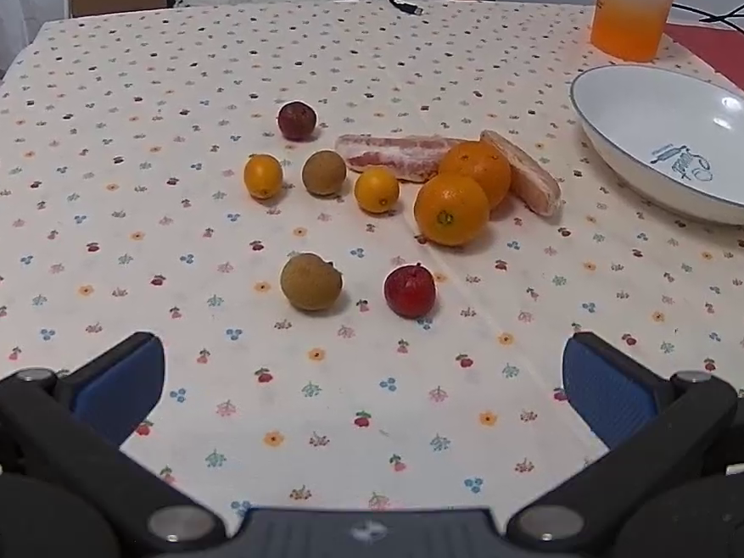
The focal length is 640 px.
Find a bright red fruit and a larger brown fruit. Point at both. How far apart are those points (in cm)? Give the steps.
Bright red fruit: at (410, 291), depth ≈ 28.8 cm
Larger brown fruit: at (312, 282), depth ≈ 28.4 cm
Difference across the image ≈ 4.5 cm
Depth difference = 28.8 - 28.4 = 0.4 cm
Distance = √(difference across the image² + depth difference²) = √(4.5² + 0.4²) = 4.5 cm
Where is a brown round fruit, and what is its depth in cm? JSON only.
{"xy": [325, 172], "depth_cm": 36.0}
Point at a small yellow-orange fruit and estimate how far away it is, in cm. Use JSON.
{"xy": [376, 189], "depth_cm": 35.0}
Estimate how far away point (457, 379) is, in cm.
26.5
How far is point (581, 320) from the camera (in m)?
0.300
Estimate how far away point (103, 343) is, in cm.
26.2
